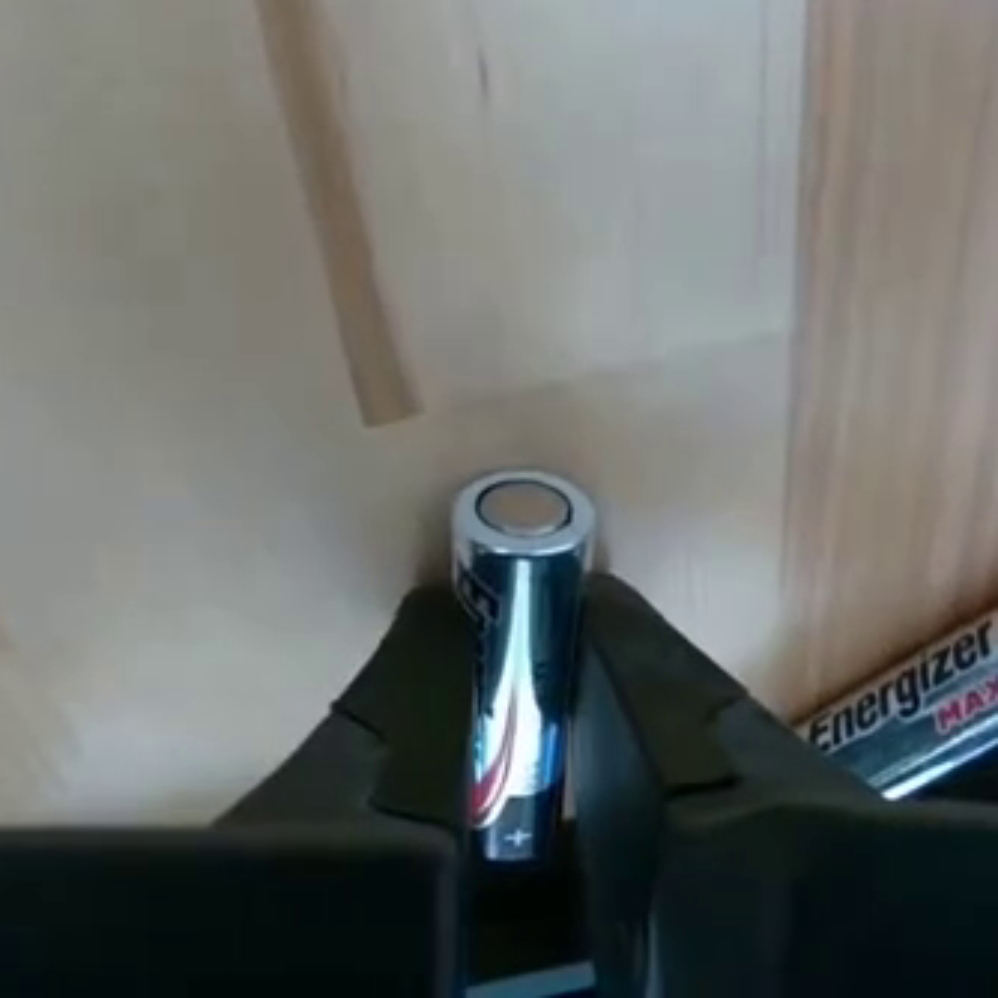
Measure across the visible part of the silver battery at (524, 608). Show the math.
Physical size ≈ 4.3 cm
Opposite edges: (524, 470), (524, 862)
Size in pixels = 862 − 470 = 392 px
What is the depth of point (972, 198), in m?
0.090
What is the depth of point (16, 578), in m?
0.106
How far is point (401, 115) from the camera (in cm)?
8.2
